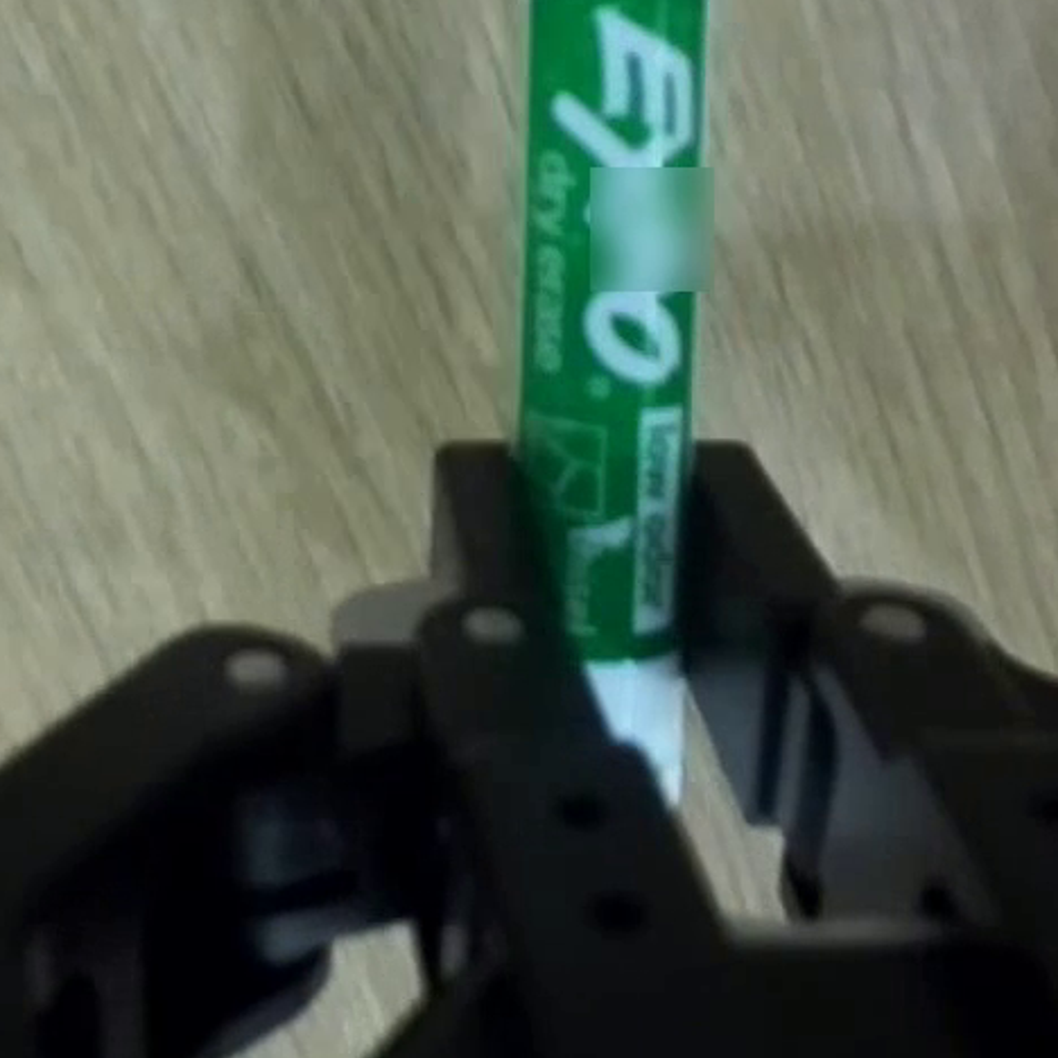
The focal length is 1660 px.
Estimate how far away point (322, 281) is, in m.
0.181
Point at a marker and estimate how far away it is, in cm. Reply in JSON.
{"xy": [622, 306], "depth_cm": 14.8}
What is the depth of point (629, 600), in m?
0.155
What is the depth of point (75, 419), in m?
0.185
